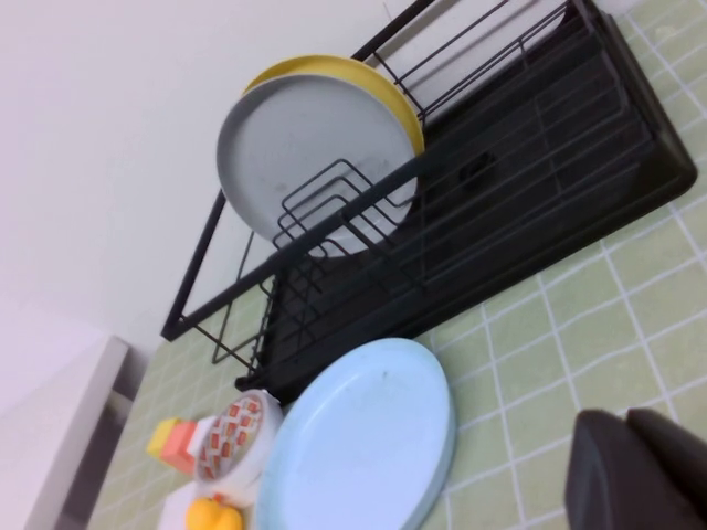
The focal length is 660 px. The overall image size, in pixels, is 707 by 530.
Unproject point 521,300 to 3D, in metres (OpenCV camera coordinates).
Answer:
(0.116, 0.018, 0.434)

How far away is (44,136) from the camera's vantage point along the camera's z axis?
768 millimetres

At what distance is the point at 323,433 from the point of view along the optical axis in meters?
0.483

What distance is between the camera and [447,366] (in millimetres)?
443

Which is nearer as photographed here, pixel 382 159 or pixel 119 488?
pixel 382 159

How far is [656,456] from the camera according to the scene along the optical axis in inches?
3.81

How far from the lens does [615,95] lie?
18.60 inches

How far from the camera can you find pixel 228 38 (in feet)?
2.247

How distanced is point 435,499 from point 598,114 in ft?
0.941

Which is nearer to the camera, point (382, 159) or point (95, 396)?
point (382, 159)

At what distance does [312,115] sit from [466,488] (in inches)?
12.86

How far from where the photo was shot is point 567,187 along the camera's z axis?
45.5 centimetres

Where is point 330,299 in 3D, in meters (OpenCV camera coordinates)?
(-0.012, 0.022, 0.573)

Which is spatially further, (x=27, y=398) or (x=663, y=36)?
(x=27, y=398)

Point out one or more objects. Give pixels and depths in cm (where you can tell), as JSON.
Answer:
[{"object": "plate", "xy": [360, 442], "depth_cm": 45.2}, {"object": "rack", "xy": [529, 165]}]

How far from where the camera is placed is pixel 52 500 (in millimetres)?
780

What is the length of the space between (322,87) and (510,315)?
239 mm

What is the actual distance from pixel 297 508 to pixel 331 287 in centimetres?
19.9
